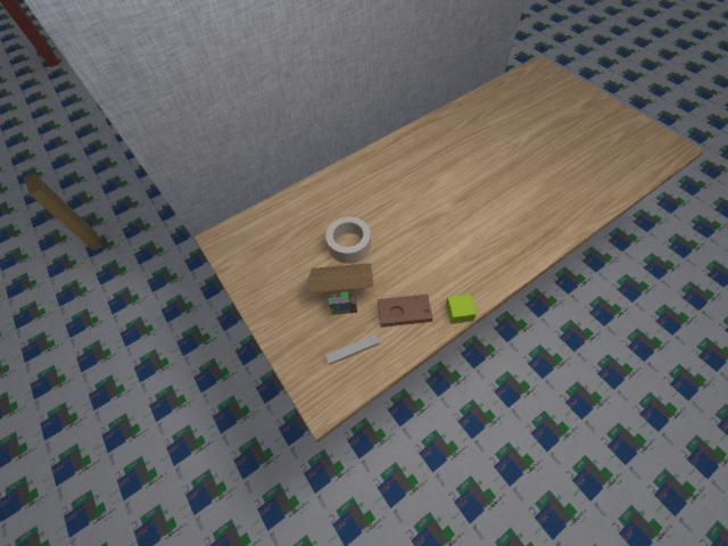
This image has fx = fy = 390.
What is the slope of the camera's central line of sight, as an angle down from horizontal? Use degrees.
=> 59 deg.
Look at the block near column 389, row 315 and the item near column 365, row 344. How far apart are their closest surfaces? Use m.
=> 0.024 meters.
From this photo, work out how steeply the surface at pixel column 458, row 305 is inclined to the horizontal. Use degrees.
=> 0 deg.
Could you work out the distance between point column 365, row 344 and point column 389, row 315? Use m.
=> 0.085 meters.
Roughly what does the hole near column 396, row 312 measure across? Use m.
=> 0.031 meters.
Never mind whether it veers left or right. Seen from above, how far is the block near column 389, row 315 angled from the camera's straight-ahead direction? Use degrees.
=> 88 deg.
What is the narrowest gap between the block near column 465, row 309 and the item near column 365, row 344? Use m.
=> 0.169 meters.
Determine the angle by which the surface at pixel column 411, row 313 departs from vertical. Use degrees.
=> 90 deg.
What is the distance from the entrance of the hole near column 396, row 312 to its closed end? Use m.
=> 0.009 meters.
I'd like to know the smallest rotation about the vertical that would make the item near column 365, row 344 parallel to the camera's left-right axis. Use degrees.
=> 23 deg.
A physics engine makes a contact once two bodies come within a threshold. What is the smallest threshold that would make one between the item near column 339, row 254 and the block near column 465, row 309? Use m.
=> 0.232 meters.
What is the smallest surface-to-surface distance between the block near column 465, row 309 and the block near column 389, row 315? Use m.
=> 0.039 meters.
